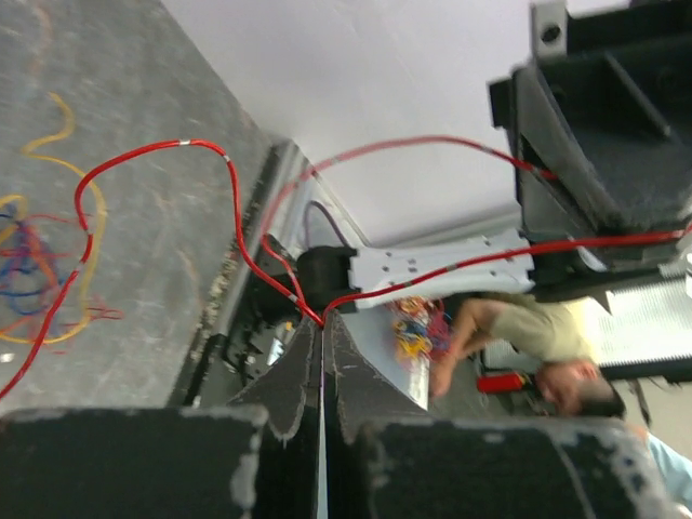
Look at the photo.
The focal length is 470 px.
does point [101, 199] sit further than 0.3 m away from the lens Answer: yep
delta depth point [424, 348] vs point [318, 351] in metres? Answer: 0.832 m
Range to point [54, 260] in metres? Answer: 0.389 m
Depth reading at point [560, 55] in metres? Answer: 0.153 m
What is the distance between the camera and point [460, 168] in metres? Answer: 0.789 m
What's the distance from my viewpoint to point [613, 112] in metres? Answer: 0.146 m
